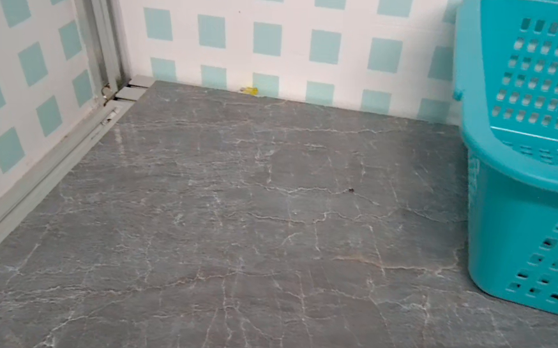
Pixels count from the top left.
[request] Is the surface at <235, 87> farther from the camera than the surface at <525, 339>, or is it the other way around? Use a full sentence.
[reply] As for the surface at <235, 87> and the surface at <525, 339>, the farther away is the surface at <235, 87>.
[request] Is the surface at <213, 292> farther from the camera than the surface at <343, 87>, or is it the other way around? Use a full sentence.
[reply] As for the surface at <213, 292> and the surface at <343, 87>, the farther away is the surface at <343, 87>.
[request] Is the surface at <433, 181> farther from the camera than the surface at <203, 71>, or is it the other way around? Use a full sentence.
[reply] As for the surface at <433, 181> and the surface at <203, 71>, the farther away is the surface at <203, 71>.
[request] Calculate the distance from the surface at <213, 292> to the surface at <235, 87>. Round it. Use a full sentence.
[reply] The surface at <235, 87> lies at a distance from the surface at <213, 292> of about 28 cm.
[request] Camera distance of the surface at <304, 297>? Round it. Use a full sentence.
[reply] In this image, the depth of the surface at <304, 297> is roughly 25 cm.
